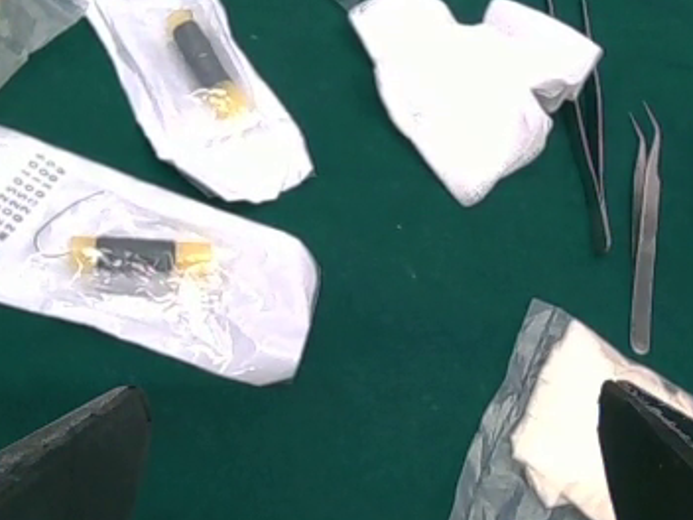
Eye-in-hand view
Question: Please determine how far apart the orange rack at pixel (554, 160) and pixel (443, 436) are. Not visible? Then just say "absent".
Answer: absent

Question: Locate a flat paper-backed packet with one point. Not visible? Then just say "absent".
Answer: (119, 253)

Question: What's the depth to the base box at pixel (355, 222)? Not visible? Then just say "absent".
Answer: absent

